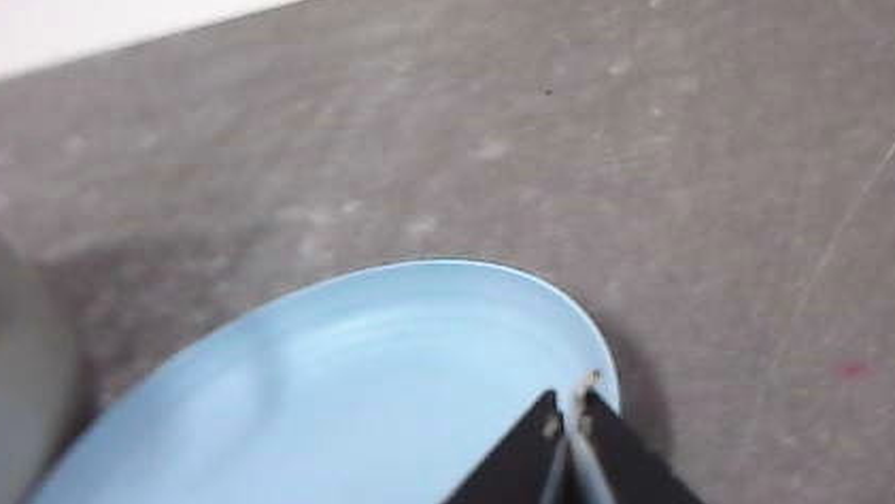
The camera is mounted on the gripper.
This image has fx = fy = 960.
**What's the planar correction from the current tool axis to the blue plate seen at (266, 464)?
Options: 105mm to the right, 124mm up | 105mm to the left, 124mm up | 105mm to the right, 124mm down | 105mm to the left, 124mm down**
105mm to the left, 124mm down

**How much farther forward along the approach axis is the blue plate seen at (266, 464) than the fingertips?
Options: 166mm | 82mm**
166mm

